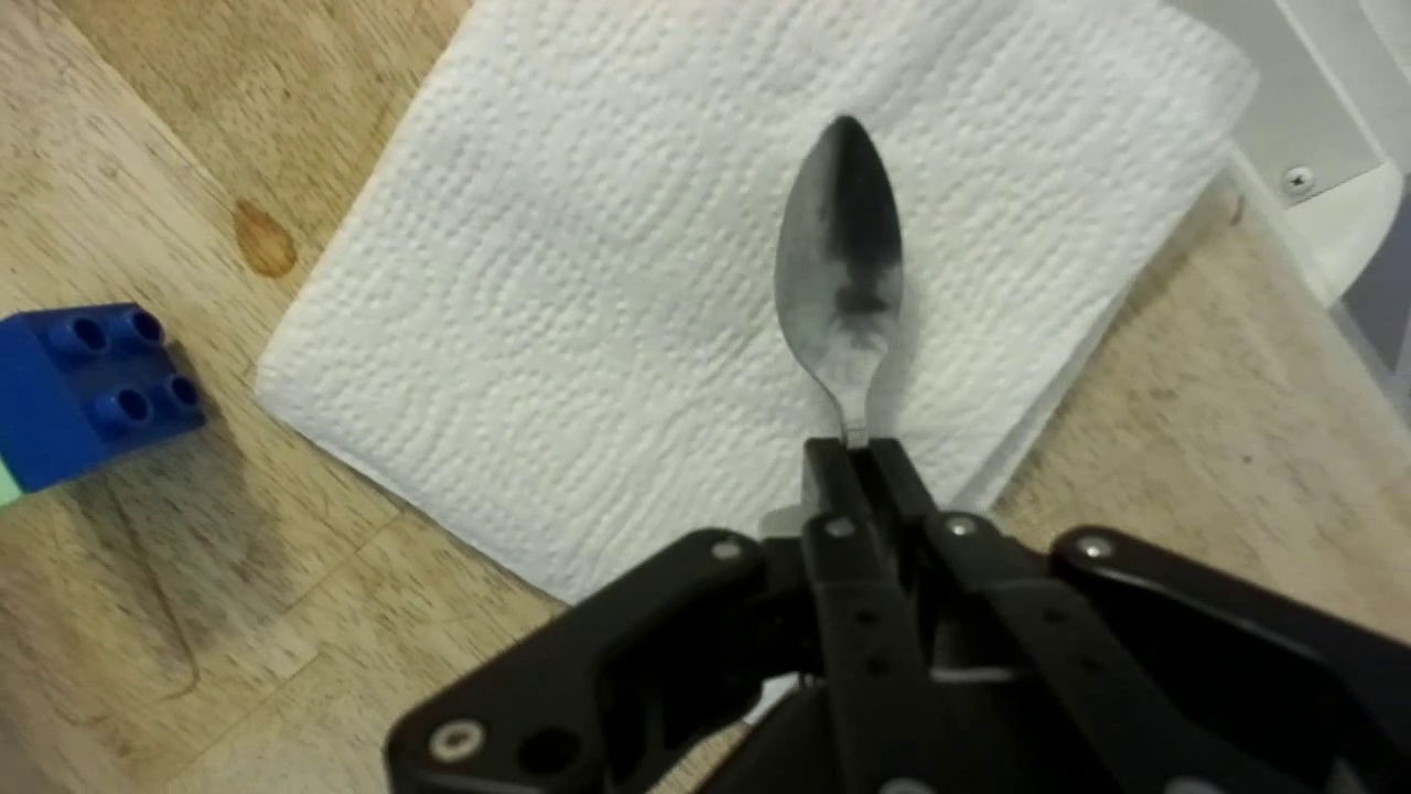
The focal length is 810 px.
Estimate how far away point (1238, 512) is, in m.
0.183
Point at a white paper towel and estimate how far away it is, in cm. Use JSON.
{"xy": [526, 356], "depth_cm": 18.2}
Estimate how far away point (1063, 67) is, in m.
0.160
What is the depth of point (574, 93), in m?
0.169
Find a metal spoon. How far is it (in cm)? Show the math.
Position in the image: (840, 233)
Edges: (838, 118), (838, 417)
Size in pixels = 417 - 118 = 299 px
Actual size ≈ 5.8 cm
Distance = focal length * actual size / size in pixels = 810 * 5.8 / 299 = 15.7 cm
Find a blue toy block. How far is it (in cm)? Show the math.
Position in the image: (100, 398)
Edges: (54, 310), (112, 458)
Size in pixels = sqrt((112 - 54)^2 + (458 - 310)^2) = 159 px
Actual size ≈ 3.2 cm
Distance = focal length * actual size / size in pixels = 810 * 3.2 / 159 = 16.3 cm
